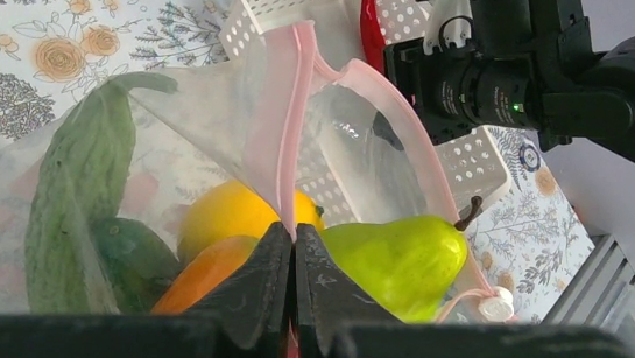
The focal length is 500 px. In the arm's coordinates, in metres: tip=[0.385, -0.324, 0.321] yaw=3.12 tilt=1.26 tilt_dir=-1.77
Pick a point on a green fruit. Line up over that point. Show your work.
Green fruit: pixel (401, 258)
Going straight down, the gripper lands at: (118, 305)
Offset right in the picture ≈ 0.077 m
Offset up in the picture ≈ 0.006 m
Picture right, in the arm's axes = (cos(yaw), sin(yaw)) = (cos(3.12), sin(3.12)) = (-1.000, 0.022)
Picture up, in the arm's axes = (-sin(yaw), cos(yaw)) = (-0.022, -1.000)
Move = offset right · picture right + offset up · picture up = 0.077 · (-1.000, 0.022) + 0.006 · (-0.022, -1.000) = (-0.077, -0.004) m
New position = tip + move = (0.385, -0.324) + (-0.077, -0.004) = (0.308, -0.328) m
Distance to move = √((-0.077)² + (-0.004)²) = 0.077 m
Lined up to begin with (within 0.02 m)? 0.077 ≥ 0.02, so no
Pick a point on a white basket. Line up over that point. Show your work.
White basket: pixel (277, 1)
Going straight down, the gripper lands at: (118, 305)
Offset right in the picture ≈ 0.111 m
Offset up in the picture ≈ 0.298 m
Picture right, in the arm's axes = (cos(yaw), sin(yaw)) = (cos(3.12), sin(3.12)) = (-1.000, 0.022)
Picture up, in the arm's axes = (-sin(yaw), cos(yaw)) = (-0.022, -1.000)
Move = offset right · picture right + offset up · picture up = 0.111 · (-1.000, 0.022) + 0.298 · (-0.022, -1.000) = (-0.118, -0.296) m
New position = tip + move = (0.385, -0.324) + (-0.118, -0.296) = (0.267, -0.620) m
Distance to move = √((-0.118)² + (-0.296)²) = 0.319 m
Lined up to begin with (within 0.02 m)? 0.319 ≥ 0.02, so no
